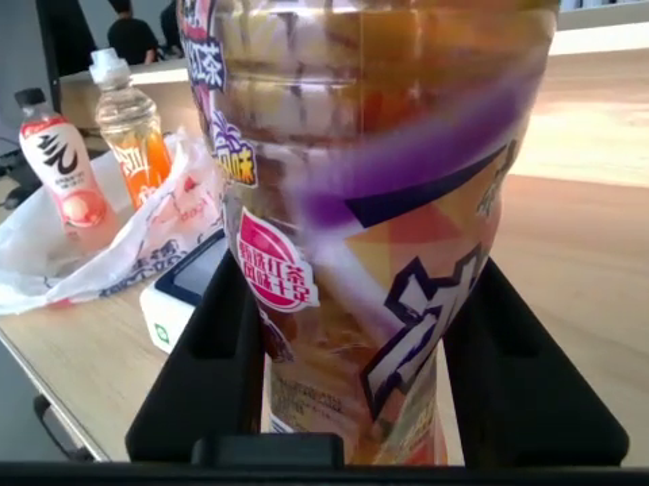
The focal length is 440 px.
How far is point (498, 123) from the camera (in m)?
0.06
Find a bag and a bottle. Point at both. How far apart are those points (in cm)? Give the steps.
Bag: at (27, 272), depth ≈ 52.7 cm
Bottle: at (52, 141), depth ≈ 53.6 cm
Gap in the image plane ≈ 16.1 cm
Depth gap = 53.6 − 52.7 = 0.9 cm
Straight-line distance = √(gap in the image plane² + depth gap²) = √(16.1² + 0.9²) = 16.1 cm
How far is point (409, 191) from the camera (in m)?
0.06
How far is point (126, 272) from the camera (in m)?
0.49
